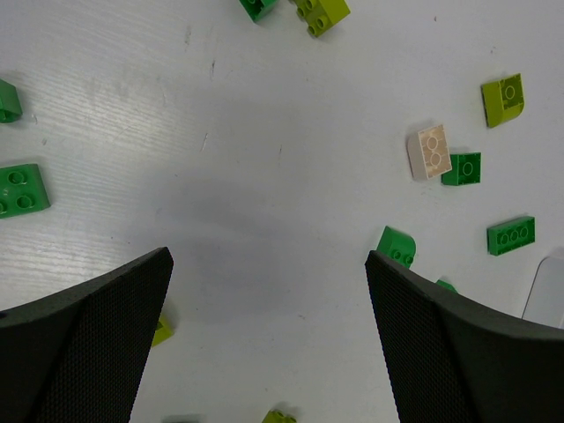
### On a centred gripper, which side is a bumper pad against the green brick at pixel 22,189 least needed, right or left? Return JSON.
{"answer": "right"}

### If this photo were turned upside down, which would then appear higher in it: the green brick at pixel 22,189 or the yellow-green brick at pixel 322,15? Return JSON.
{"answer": "the green brick"}

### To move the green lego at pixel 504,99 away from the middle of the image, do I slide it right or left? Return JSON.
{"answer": "right"}

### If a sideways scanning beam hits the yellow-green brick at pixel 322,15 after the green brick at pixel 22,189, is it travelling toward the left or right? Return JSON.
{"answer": "right"}

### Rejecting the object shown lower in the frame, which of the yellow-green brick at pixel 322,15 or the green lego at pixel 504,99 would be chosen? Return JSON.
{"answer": "the yellow-green brick"}

